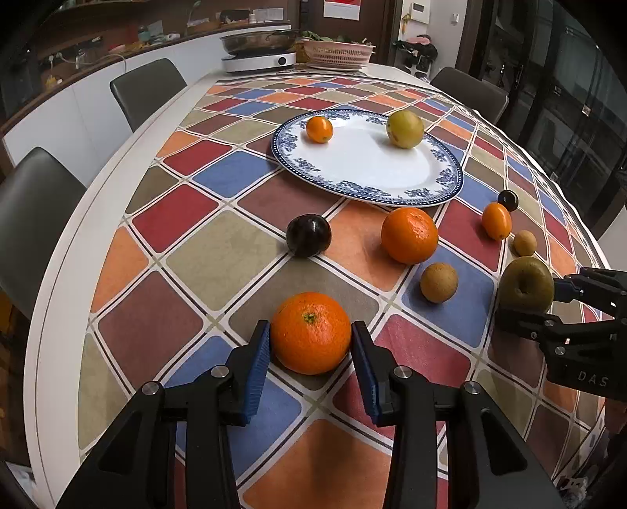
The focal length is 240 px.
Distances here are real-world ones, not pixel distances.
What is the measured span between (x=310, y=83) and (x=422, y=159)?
1.247ft

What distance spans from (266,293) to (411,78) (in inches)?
39.02

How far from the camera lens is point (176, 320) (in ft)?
0.435

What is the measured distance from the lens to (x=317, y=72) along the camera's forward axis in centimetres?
54.9

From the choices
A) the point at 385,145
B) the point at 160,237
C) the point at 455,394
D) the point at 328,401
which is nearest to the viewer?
the point at 455,394

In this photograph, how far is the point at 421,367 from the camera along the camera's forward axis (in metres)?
0.122

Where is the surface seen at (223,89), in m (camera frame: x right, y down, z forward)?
(-0.211, -0.428, 0.438)

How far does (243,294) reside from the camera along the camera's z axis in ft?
0.478

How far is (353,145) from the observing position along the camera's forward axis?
0.251 meters

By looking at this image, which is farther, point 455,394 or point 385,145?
point 385,145

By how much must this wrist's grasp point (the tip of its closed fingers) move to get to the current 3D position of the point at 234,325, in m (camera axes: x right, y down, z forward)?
(-0.044, 0.000, 0.003)

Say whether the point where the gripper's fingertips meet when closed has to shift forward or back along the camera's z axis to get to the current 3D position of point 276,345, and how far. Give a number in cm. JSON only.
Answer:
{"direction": "back", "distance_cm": 2.6}

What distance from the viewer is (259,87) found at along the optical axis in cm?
42.5

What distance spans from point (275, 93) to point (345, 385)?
49.7cm

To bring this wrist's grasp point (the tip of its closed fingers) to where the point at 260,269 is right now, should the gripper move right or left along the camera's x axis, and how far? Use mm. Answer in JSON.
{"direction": "left", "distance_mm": 33}

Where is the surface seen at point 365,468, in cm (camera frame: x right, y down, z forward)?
(2.8, 10.5, 9.0)

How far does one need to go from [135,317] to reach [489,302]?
25.6cm

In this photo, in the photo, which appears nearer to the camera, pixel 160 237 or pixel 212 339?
pixel 212 339

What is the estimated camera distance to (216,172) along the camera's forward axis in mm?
219

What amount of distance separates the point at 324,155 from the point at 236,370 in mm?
220

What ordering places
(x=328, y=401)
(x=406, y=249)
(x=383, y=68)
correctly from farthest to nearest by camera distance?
(x=383, y=68), (x=406, y=249), (x=328, y=401)

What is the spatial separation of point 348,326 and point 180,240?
142 millimetres

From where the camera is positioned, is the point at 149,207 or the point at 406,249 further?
the point at 149,207

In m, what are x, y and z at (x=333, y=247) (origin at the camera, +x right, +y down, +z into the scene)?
(0.016, -0.013, 0.168)

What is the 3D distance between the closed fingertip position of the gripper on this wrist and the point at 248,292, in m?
0.046

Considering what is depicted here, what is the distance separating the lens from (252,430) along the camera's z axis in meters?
0.101

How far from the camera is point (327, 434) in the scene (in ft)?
0.333
